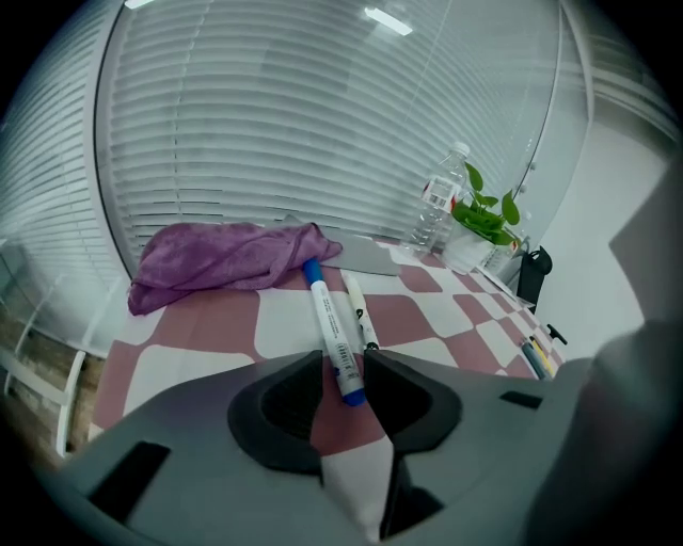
- Tell me if the point at (228, 362) is farther away than the thin white pen near (358, 308).
- No.
- Which would the camera see as farther away: the point at (374, 275) or the point at (383, 337)? Use a full sentence.
- Depth comparison of the point at (374, 275) and the point at (383, 337): the farther is the point at (374, 275).
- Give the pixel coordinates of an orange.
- I can't tell, because I don't see any orange.
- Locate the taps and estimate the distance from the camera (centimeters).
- I can't see the taps here.
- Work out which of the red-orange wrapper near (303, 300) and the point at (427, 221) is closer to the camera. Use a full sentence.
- I can't see the red-orange wrapper here.
- Find the blue-capped white marker and give the pixel.
- (332, 332)
